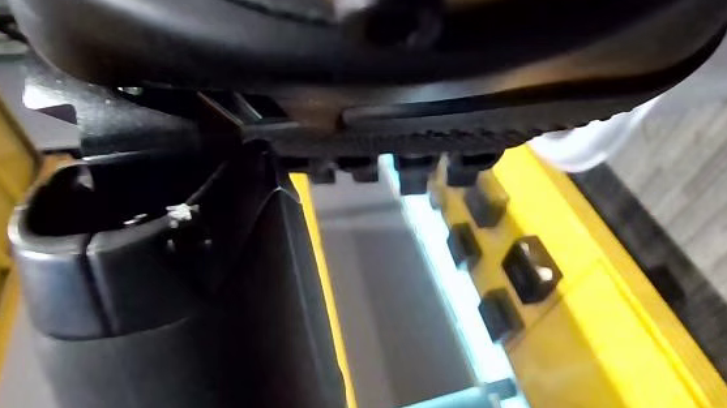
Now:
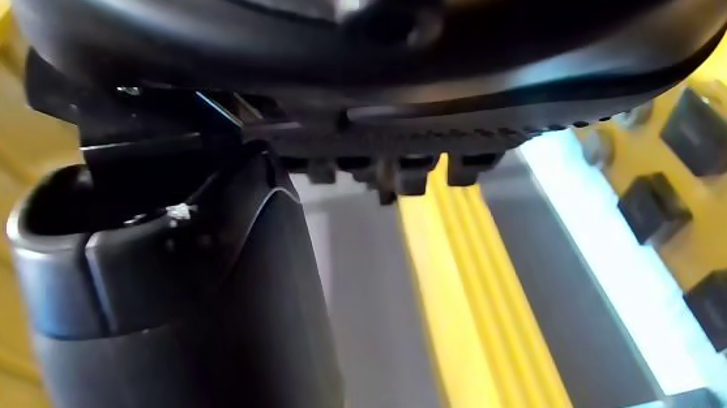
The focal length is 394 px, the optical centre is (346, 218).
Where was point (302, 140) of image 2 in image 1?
on the gripper
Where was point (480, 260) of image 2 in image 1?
hidden
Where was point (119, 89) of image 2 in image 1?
on the gripper
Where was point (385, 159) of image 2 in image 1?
on the gripper
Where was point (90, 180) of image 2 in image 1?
on the gripper
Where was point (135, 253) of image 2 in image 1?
on the gripper
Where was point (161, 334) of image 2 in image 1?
on the gripper
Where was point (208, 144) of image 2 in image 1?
on the gripper
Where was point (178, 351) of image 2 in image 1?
on the gripper
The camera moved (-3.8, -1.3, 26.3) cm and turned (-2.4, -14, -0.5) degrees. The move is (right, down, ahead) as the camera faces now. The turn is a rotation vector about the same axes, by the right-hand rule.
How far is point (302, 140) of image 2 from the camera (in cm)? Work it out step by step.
Same point in image 1: it moves with the camera, so can't triangulate
Depth by eye: about 7.8 cm
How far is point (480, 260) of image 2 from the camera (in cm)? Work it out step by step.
Same point in image 1: hidden, so can't triangulate
Depth by eye: about 28.2 cm
